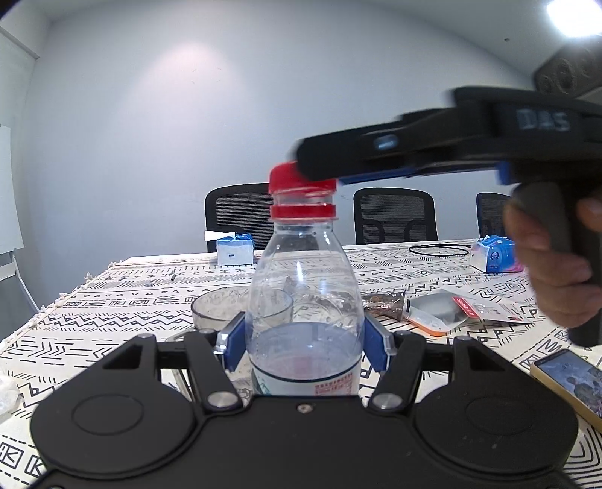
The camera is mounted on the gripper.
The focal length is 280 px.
> Measure how much further back the spot at 497,56 is relative to the spot at 150,254. Tell me briefly.
Just about 0.57 m.
> Measure how much further back the spot at 453,81 is relative to the spot at 129,67. Tell me briefly.
Just about 0.66 m.
> what is distance of the spot at 333,80 to the camera
Tell me briefly.
I'd estimate 1.97 m.
> Find the distance between the spot at 307,49 and the camera. Tell me briefly.
Somewhere near 1.90 m.
> How far does the spot at 373,40 lie from the point of view of this shot? Tell me briefly.
It's 1.99 m away.
> Tell me the distance between the spot at 129,67 and the spot at 373,40. Tell me briefly.
It's about 2.15 m.
